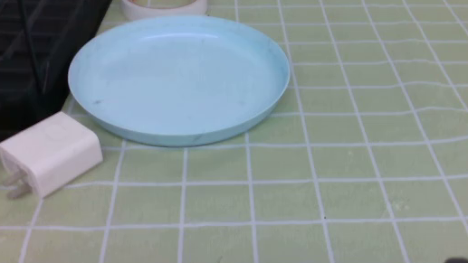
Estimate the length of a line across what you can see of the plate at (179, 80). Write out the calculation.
Actual span ≈ 18.6 cm
Edge pixels: (69, 81), (288, 81)
Span in pixels = 288 − 69 = 219 px
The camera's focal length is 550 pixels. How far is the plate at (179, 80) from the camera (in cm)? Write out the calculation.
Distance from the camera = focal length × actual span / span in pixels = 550 × 18.6 / 219 = 46.7 cm
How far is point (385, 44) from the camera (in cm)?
56.1
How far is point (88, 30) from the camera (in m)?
0.532
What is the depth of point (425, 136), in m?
0.454
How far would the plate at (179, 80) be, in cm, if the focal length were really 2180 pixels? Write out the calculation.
Distance from the camera = focal length × actual span / span in pixels = 2180 × 18.6 / 219 = 185.2 cm
